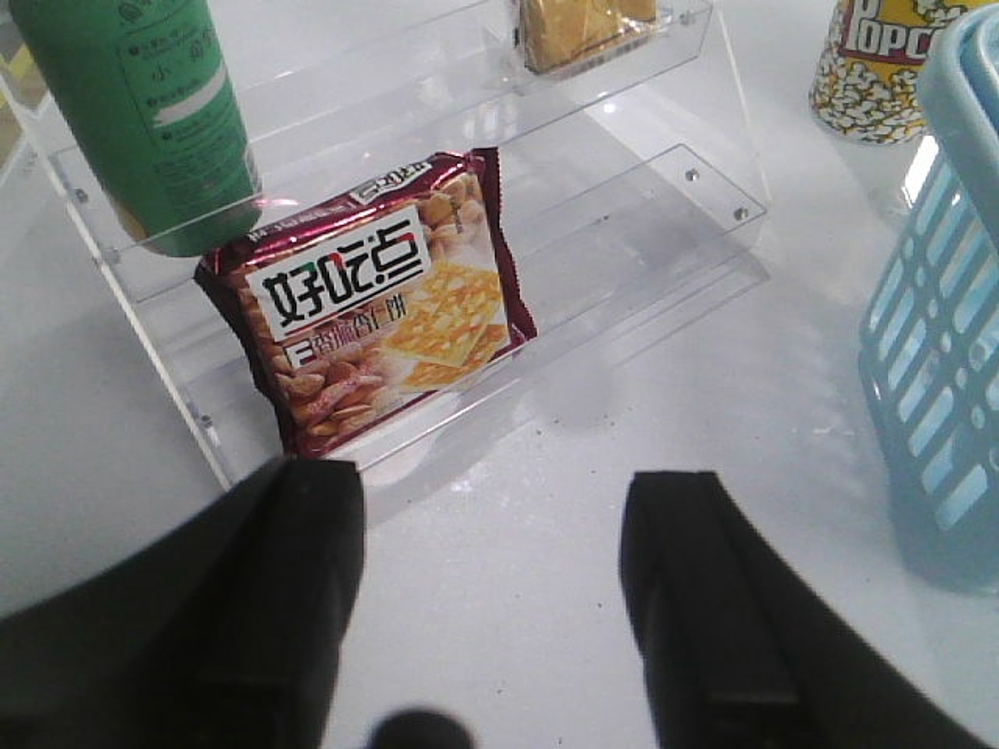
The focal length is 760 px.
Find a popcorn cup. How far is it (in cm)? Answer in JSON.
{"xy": [879, 39], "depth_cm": 49.9}
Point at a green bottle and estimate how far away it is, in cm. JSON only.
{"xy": [133, 70], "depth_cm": 27.8}
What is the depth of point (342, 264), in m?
0.336
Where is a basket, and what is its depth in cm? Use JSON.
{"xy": [931, 320], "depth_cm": 35.5}
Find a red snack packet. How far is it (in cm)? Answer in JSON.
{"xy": [376, 297], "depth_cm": 35.2}
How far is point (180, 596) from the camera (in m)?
0.078
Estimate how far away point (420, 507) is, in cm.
38.8
